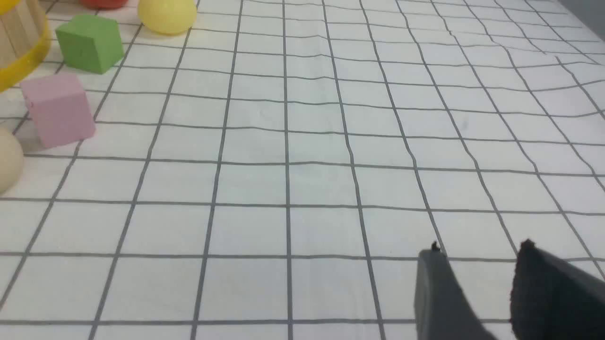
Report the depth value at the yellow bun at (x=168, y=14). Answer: 42.0cm
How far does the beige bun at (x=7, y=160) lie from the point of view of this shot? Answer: 26.7cm
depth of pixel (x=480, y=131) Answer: 37.8cm
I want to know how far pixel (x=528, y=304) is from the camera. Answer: 11.0cm
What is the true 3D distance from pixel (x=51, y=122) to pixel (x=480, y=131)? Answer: 33.8cm
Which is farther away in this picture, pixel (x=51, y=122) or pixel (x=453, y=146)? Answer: pixel (x=453, y=146)
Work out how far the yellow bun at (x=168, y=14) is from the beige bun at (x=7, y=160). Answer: 21.9cm
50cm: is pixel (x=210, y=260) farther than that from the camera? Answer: no
